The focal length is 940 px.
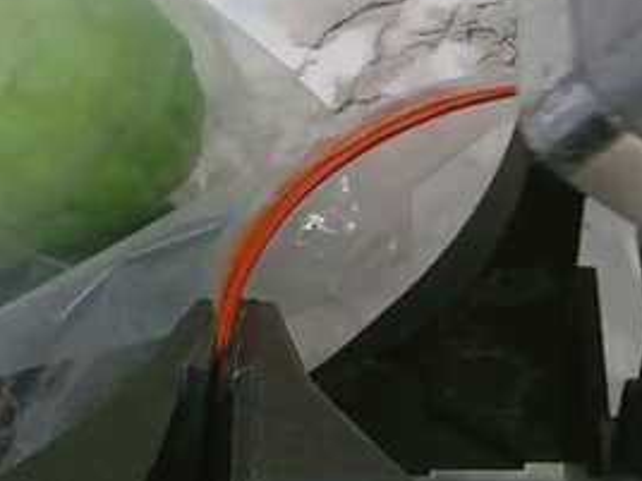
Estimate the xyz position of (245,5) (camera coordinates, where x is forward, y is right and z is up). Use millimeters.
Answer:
(270, -22, 68)

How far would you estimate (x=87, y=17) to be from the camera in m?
0.185

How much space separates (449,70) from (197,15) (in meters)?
0.080

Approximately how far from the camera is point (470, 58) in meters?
0.292

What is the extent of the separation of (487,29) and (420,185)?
0.222ft

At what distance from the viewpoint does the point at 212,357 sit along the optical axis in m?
0.116

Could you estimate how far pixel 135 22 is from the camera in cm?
19.0

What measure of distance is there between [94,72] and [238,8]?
9.4 centimetres

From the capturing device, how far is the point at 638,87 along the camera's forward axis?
84mm

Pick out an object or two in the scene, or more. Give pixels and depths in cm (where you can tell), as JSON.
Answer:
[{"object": "round lime-green fruit", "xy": [39, 96], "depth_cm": 18.3}, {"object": "orange zip strip", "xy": [315, 180]}]

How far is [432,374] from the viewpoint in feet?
0.545

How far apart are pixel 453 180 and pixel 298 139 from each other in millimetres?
45

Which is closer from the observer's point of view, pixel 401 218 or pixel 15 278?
pixel 15 278

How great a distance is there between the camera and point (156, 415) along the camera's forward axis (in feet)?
0.312

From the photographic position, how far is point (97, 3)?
187mm

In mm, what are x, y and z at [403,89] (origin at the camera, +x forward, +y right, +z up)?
(282, 25, 45)

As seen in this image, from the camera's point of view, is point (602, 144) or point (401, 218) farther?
point (401, 218)
